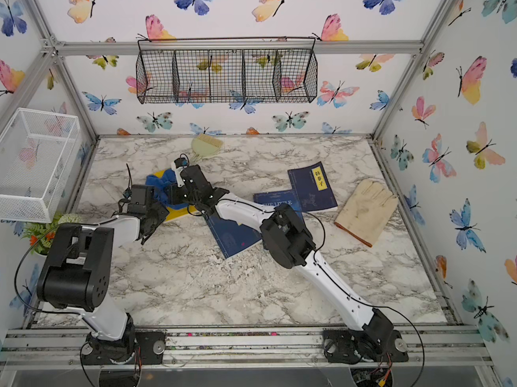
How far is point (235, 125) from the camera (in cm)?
123.9
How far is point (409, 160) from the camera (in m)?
1.073
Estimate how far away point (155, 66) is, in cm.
98.7
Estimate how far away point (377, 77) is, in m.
1.046
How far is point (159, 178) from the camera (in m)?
1.062
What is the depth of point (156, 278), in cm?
87.0
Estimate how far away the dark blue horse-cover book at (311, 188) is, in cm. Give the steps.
Real size ≈ 12.7 cm
Edge pixels: (294, 193), (328, 182)
Size in the image = √((328 − 294)² + (193 − 182)²) = 36 px
Focal length ≈ 300 px
Depth = focal length × real size / size in the image = 300 × 12.7 / 36 = 105.8 cm
